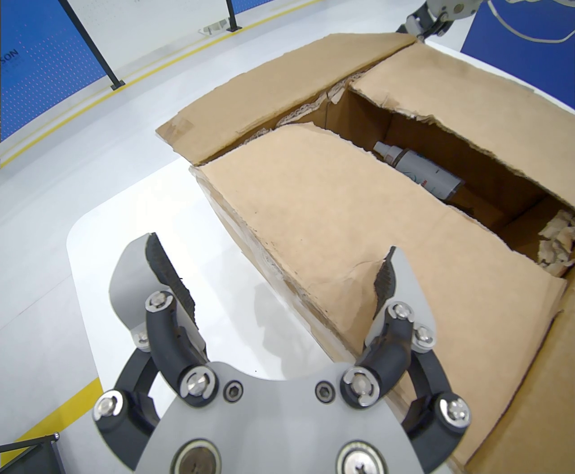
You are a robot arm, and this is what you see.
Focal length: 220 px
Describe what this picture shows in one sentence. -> A two-fingered robot gripper is held over an open cardboard box on a white table, with a grey cylindrical item inside the box.
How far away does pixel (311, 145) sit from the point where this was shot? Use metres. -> 0.179 m.
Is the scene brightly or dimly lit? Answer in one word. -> Brightly
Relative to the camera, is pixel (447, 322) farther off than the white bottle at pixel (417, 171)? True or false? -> False.
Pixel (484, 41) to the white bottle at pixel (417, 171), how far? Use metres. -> 0.833 m.
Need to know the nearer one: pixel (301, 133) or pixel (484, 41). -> Pixel (301, 133).
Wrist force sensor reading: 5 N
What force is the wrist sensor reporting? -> 5 N
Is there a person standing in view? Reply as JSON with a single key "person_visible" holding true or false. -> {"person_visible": false}
